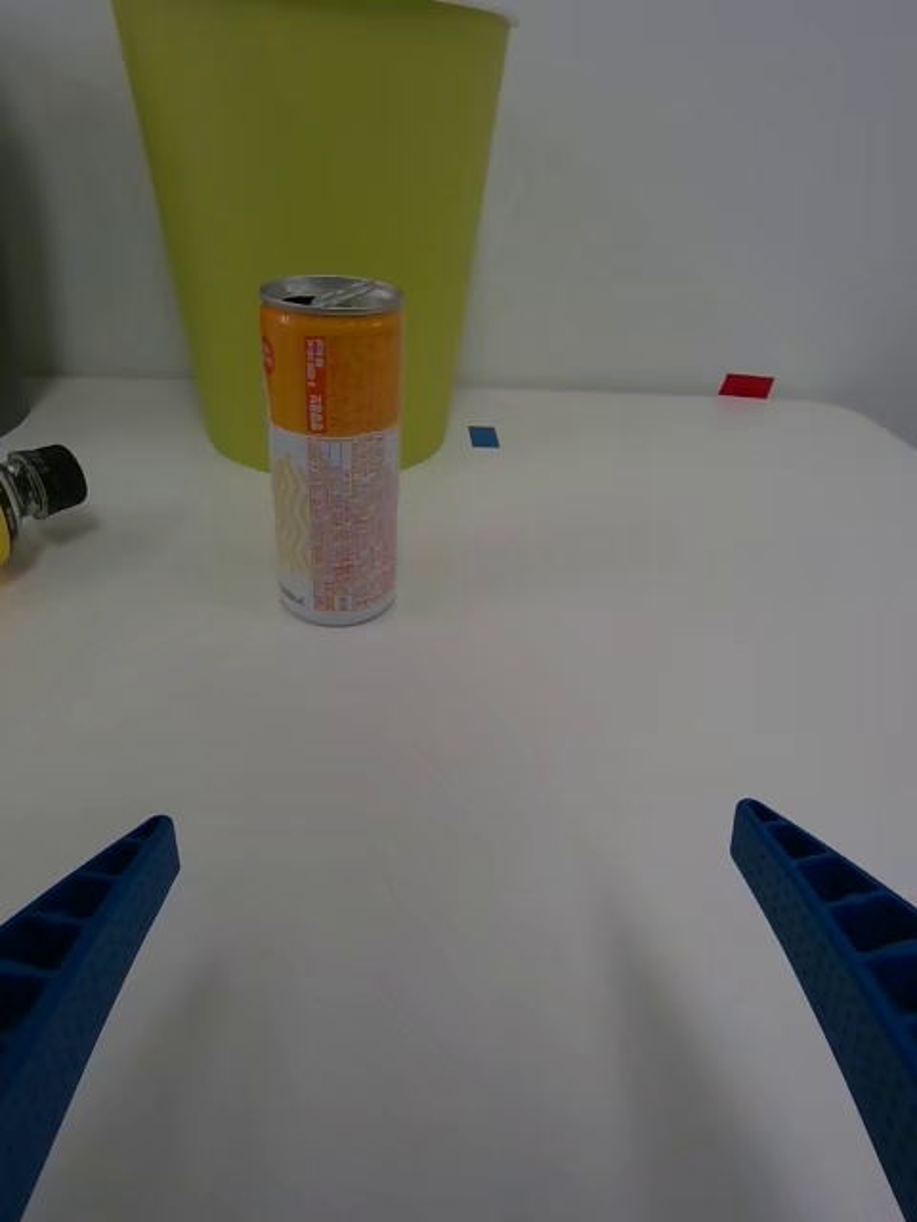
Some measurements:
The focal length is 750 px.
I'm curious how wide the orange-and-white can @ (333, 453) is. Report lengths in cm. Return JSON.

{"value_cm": 4.9}

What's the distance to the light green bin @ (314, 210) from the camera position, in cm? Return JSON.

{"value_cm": 35.5}

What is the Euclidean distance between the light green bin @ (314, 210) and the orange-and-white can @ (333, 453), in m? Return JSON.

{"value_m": 0.156}

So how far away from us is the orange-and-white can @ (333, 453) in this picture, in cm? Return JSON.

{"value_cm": 27.7}

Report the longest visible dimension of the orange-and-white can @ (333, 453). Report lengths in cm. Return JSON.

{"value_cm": 13.9}

